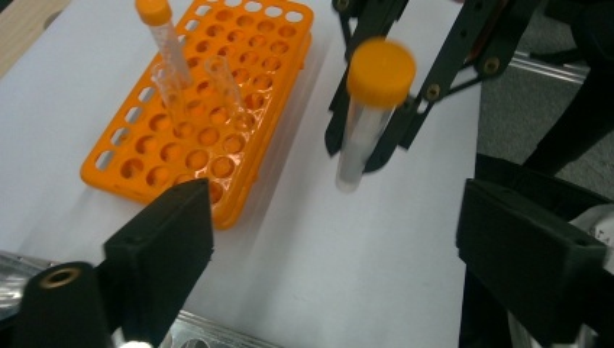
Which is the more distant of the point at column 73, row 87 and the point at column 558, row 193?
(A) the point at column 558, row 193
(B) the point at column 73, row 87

A

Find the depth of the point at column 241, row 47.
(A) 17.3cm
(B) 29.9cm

B

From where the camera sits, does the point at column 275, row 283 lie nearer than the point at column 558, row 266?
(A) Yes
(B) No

B

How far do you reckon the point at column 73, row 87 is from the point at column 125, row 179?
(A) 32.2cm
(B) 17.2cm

B

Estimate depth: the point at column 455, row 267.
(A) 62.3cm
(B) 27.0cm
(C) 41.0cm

B

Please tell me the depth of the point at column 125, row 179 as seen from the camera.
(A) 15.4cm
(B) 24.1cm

B

